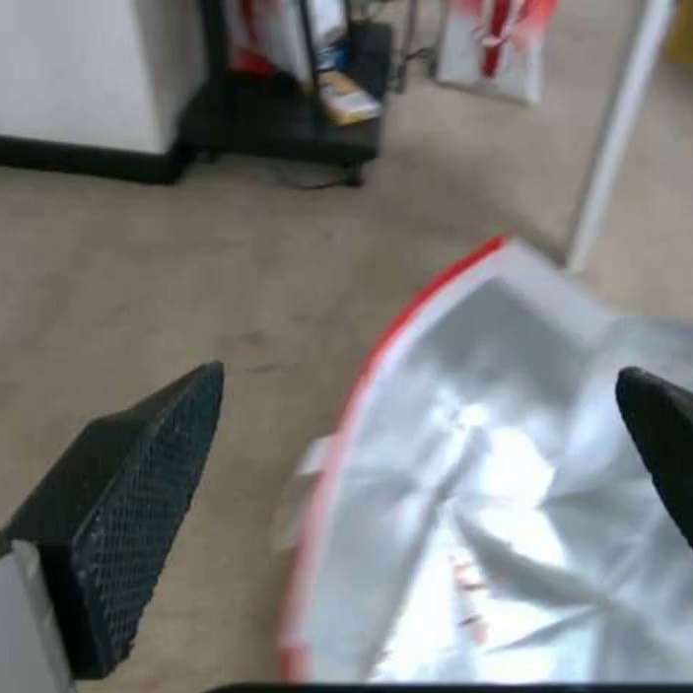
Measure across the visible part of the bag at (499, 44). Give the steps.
Physical size ≈ 27.9 cm
Edges: (440, 36), (541, 51)
Size in the image = √((541 - 440)² + (51 - 36)²) = 102 px
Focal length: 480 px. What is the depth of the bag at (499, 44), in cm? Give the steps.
Distance from the camera = focal length · physical size / size in the image = 480 · 27.9 / 102 = 131.3 cm
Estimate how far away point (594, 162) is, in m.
0.79
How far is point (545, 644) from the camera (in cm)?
48.0
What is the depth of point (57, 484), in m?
0.07
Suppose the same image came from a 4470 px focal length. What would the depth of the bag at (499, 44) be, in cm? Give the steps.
Distance from the camera = focal length · physical size / size in the image = 4470 · 27.9 / 102 = 1222.7 cm
